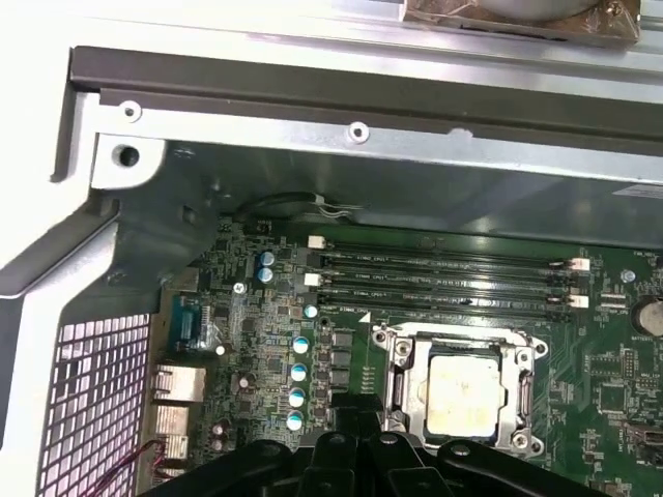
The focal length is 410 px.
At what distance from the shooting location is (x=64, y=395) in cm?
13.3

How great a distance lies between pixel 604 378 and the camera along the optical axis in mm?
241

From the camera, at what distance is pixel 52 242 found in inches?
3.52

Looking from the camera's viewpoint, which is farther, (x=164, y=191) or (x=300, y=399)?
(x=300, y=399)

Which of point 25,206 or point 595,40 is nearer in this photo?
point 25,206

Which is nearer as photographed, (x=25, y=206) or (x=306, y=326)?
(x=25, y=206)

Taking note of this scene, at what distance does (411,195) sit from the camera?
176mm

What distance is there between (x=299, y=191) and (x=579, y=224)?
0.135 metres

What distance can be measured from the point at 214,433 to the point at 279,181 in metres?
0.142

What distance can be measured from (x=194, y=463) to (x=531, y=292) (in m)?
0.216

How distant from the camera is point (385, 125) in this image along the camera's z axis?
0.092 meters

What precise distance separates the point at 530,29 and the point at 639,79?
0.282 feet

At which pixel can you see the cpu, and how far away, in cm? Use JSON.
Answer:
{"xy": [467, 391], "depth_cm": 22.9}

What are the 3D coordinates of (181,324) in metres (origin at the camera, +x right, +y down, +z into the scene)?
(-0.082, 0.039, 0.224)

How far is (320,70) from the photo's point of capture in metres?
0.092

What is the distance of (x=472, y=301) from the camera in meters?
0.240

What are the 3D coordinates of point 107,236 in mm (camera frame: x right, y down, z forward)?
(-56, -4, 101)

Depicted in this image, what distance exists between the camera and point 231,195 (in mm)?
191
